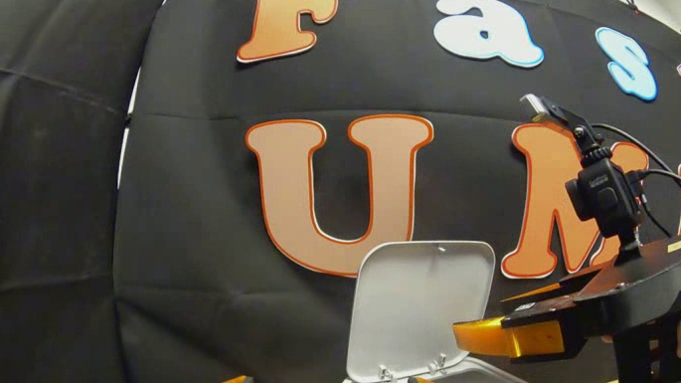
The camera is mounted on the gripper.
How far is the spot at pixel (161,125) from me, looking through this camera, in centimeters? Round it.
Its depth is about 62 centimeters.

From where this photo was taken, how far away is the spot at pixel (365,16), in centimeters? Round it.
I'd say 62 centimeters.

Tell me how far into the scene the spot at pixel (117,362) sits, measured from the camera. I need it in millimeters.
496 millimeters from the camera.

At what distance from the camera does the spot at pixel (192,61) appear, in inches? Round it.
Approximately 26 inches.

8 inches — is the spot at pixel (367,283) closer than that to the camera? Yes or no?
no

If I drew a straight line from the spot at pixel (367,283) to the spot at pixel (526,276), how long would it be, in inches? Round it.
It's about 15 inches.

